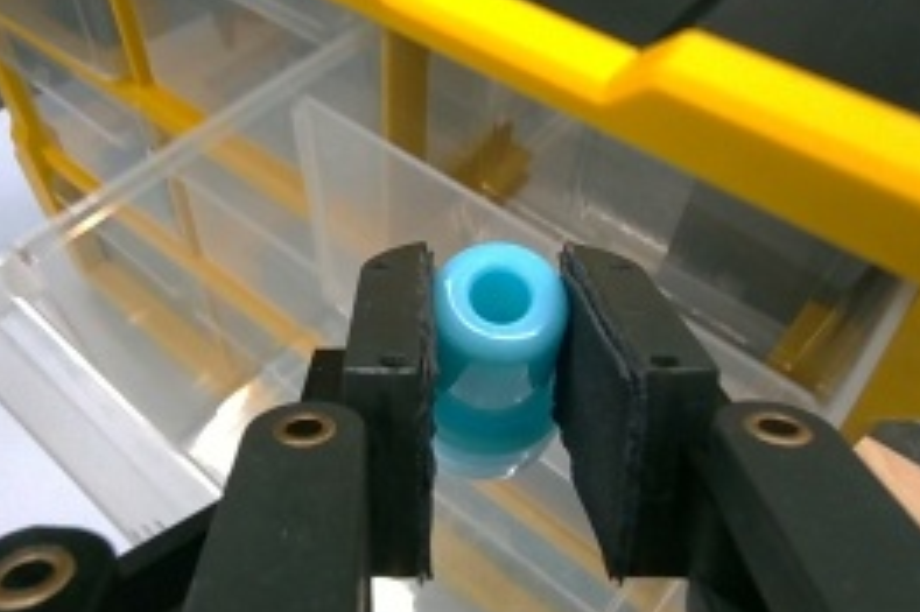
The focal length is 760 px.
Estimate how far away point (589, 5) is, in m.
0.156
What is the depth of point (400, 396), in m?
0.075
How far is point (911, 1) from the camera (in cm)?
14.3
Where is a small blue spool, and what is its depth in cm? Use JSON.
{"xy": [498, 288], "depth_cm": 10.1}
